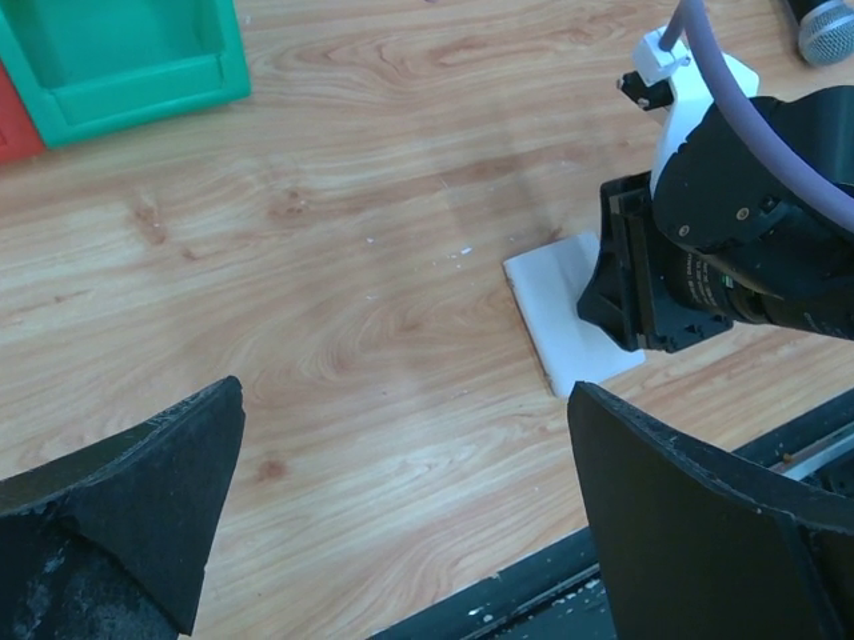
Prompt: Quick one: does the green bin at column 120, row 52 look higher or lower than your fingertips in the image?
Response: In the image, the green bin at column 120, row 52 appears higher than the fingertips.

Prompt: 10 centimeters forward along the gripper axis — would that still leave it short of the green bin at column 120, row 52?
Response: Yep.

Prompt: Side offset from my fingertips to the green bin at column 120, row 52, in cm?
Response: 18.3 centimeters to the left, roughly.

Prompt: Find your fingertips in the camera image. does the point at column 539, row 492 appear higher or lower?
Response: The point at column 539, row 492 is lower in the camera image.

